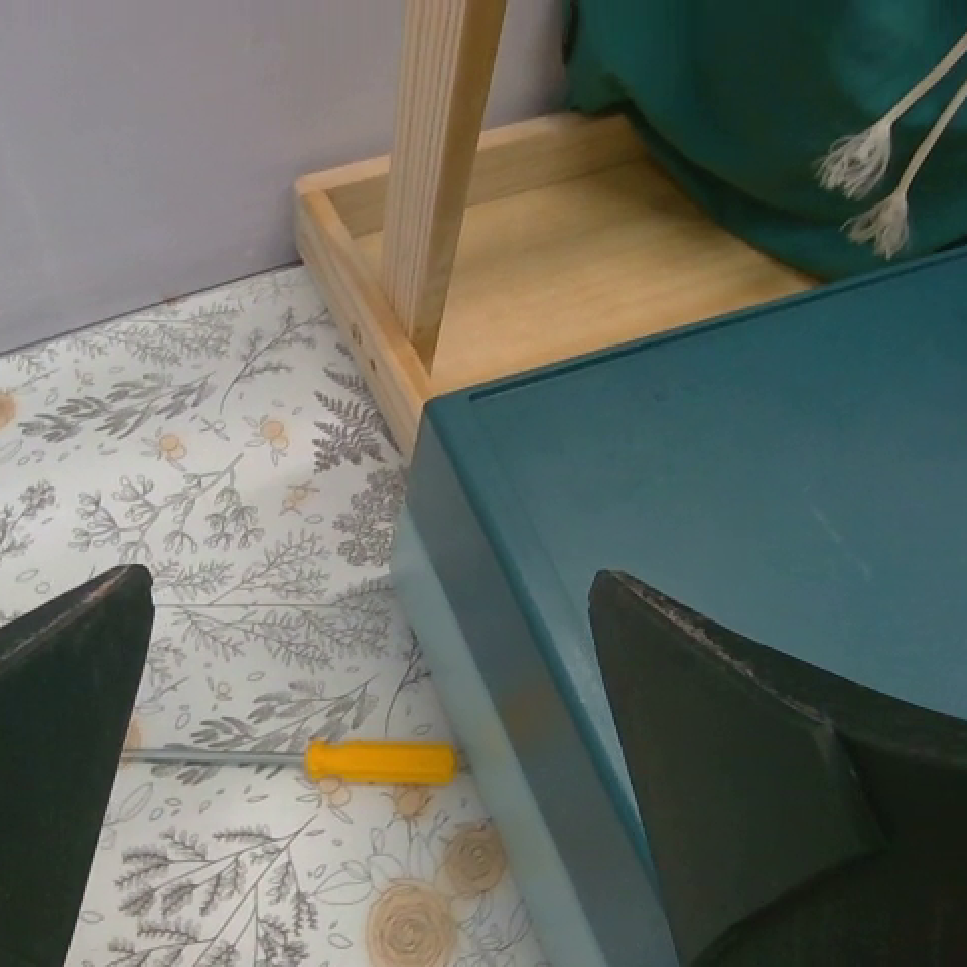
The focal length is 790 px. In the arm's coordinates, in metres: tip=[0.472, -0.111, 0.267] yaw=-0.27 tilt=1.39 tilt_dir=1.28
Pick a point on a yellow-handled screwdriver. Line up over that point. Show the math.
Yellow-handled screwdriver: at (399, 764)
Spot straight below the gripper: (334, 792)
Gap right in the image ≈ 0.029 m
Gap up in the image ≈ 0.010 m
Image right, in the arm's axes = (cos(yaw), sin(yaw)) = (cos(-0.27), sin(-0.27)) = (0.964, -0.267)
Image up, in the arm's axes = (-sin(yaw), cos(yaw)) = (0.267, 0.964)
Move = gap right · image right + gap up · image up = 0.029 · (0.964, -0.267) + 0.010 · (0.267, 0.964) = (0.031, 0.002) m
New position = tip + move = (0.472, -0.111) + (0.031, 0.002) = (0.503, -0.109) m
Length of the move = √(0.031² + 0.002²) = 0.031 m
Lined up to begin with (within 0.02 m)? 0.031 ≥ 0.02, so no
